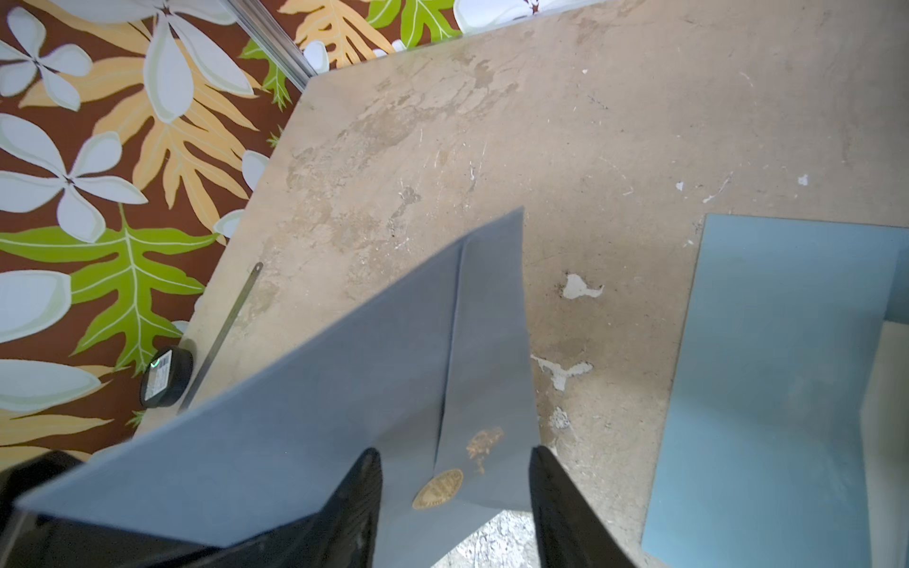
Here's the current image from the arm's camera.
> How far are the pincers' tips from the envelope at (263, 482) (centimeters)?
5.2
